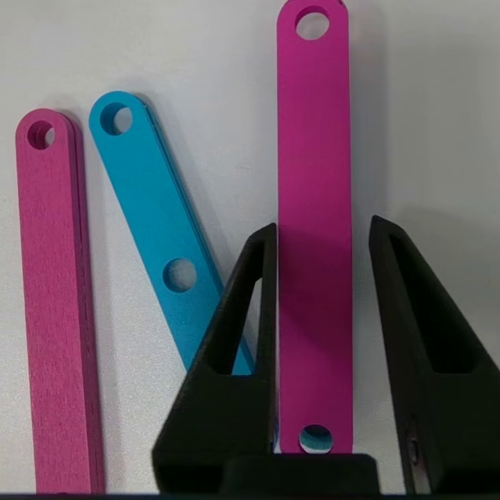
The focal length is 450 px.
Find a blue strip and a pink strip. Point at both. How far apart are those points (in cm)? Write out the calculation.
Blue strip: pixel (153, 229), depth ≈ 13.2 cm
Pink strip: pixel (55, 306), depth ≈ 13.5 cm
Gap in the image plane ≈ 3.8 cm
Depth gap = 13.5 - 13.2 = 0.3 cm
Total distance = sqrt(gap in the image plane^2 + depth gap^2) = sqrt(3.8^2 + 0.3^2) = 3.8 cm
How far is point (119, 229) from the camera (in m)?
0.141
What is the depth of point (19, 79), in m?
0.146
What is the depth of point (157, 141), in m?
0.134
